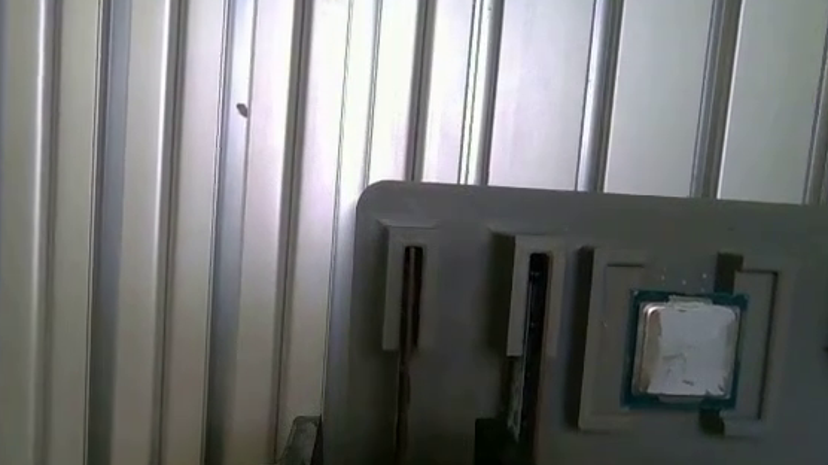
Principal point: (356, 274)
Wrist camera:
Tell me the coordinates of the square silver chip in the camera's frame of reference, where the axes are x right, y down, z forward, in inches. 4.0, 1.0, 7.1
